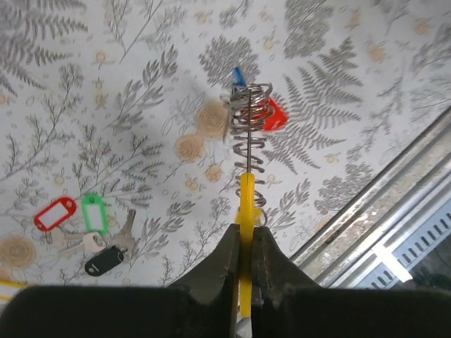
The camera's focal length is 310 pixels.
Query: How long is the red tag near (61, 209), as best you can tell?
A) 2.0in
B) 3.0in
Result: A
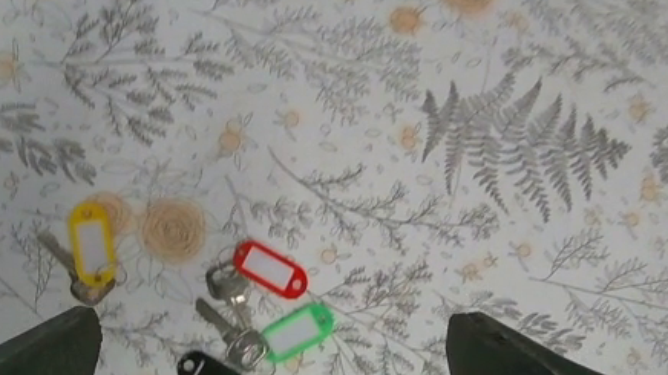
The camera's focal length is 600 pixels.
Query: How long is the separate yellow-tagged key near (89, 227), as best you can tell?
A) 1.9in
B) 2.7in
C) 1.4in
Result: A
